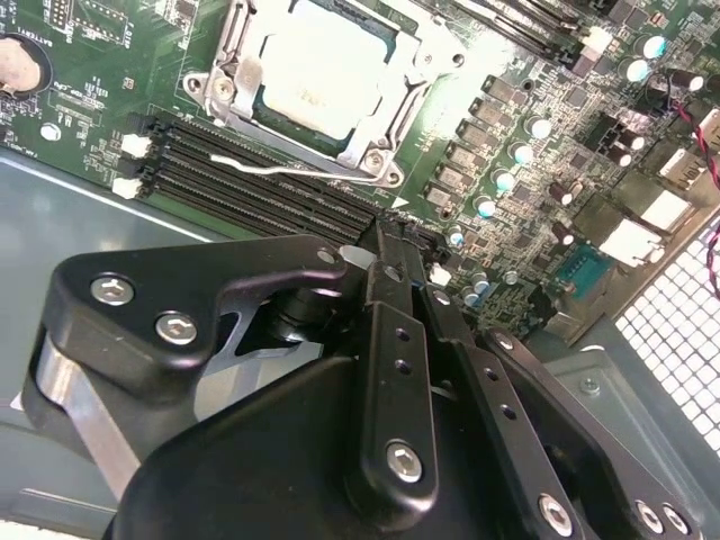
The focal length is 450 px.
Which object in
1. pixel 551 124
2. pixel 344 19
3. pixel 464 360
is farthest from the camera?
pixel 551 124

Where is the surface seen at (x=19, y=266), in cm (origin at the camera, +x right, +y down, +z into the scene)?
(-16.7, -0.1, 21.8)

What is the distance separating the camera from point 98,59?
0.18m

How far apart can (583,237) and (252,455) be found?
0.684 feet

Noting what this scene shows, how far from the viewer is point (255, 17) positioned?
167 millimetres

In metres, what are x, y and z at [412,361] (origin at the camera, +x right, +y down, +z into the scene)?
(0.010, 0.018, 0.086)

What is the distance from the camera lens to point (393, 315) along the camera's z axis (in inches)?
3.84

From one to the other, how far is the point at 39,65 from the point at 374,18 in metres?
0.13

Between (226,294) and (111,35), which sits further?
(111,35)

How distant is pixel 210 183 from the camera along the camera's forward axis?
20.5cm

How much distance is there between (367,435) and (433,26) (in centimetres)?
16.4

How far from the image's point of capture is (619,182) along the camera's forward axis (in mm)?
206

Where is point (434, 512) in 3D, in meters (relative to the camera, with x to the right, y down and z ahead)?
(0.011, 0.035, 0.064)

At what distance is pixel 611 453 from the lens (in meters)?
0.09

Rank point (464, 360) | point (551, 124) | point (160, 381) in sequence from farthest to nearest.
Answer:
point (551, 124) → point (464, 360) → point (160, 381)

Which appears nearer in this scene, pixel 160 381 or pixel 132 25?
pixel 160 381

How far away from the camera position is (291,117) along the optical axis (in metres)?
0.18

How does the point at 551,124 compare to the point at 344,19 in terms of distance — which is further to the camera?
the point at 551,124

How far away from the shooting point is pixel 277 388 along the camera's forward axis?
0.245 ft

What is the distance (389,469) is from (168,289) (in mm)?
46

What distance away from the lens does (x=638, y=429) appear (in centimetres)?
16.4

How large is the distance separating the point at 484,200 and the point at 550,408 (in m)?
0.12

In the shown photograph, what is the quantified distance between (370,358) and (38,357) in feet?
0.18
